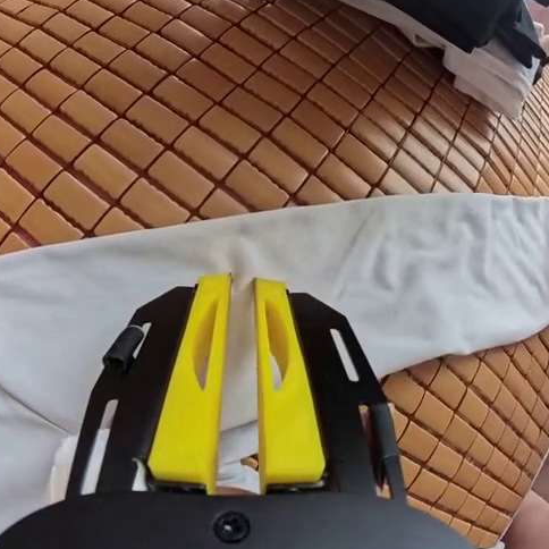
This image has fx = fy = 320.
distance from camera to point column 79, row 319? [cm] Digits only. 18.2
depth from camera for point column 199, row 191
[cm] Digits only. 21.8
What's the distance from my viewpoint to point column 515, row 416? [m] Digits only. 0.301
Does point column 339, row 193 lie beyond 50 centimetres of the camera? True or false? False
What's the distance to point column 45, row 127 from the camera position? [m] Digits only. 0.186
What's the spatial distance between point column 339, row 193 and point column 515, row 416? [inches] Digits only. 13.2
